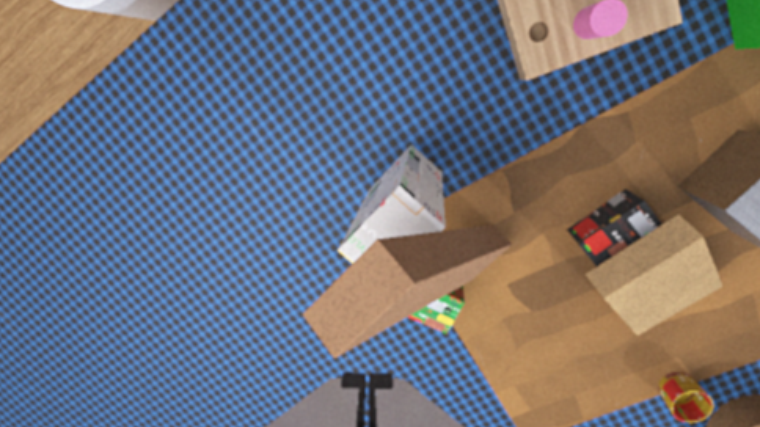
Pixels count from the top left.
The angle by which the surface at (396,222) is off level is 0°.
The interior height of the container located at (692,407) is 0.026 metres.
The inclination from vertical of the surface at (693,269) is 58°.
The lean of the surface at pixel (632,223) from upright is 90°.
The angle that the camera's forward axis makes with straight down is 19°.
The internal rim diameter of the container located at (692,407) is 0.032 metres.
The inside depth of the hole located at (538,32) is 0.011 metres.
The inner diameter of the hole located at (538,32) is 0.014 metres.
